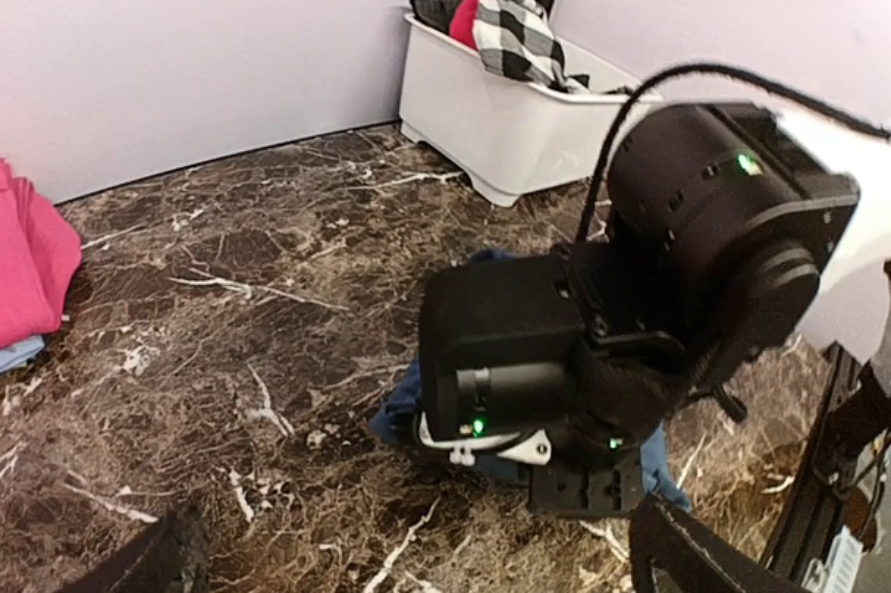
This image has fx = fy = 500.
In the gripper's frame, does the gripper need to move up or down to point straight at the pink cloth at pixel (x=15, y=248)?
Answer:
It's down.
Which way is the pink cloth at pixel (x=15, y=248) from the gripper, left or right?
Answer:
The answer is left.
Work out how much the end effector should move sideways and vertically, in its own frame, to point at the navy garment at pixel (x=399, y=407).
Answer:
It's 0.9 centimeters left and 11.6 centimeters down.
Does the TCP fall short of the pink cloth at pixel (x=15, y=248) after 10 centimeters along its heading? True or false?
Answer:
True
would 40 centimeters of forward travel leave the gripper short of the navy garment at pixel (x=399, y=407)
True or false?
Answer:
False
